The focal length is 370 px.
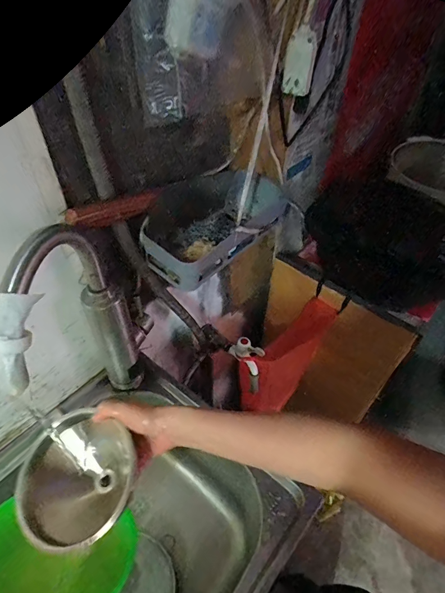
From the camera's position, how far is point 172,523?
0.645 m

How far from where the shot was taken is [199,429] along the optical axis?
1.406 ft

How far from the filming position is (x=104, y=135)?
414 millimetres

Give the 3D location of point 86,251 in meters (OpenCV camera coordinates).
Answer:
(-0.152, -0.050, 0.420)

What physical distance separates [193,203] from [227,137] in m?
0.108

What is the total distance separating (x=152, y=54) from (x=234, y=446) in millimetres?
414

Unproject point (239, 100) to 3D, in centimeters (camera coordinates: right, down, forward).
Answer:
(2.5, -28.2, 54.0)

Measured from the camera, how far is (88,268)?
0.442m

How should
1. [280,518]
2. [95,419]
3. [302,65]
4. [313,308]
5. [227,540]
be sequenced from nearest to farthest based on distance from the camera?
1. [95,419]
2. [280,518]
3. [302,65]
4. [227,540]
5. [313,308]

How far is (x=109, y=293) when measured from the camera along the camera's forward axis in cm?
48.2

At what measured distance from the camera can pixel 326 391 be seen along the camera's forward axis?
35.50 inches

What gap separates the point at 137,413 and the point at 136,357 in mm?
153

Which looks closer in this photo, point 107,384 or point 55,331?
point 55,331

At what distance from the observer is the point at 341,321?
0.824 m

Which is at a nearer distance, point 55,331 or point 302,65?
point 55,331

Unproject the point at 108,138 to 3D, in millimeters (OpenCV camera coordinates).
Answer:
(-127, -176, 419)

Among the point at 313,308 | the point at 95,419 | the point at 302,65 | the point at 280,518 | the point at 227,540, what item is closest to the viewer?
the point at 95,419

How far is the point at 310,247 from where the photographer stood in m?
0.893

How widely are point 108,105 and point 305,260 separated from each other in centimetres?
62.4

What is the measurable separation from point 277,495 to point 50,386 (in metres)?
0.362

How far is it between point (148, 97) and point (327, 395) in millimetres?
749

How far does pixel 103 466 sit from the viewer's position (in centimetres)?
48.5
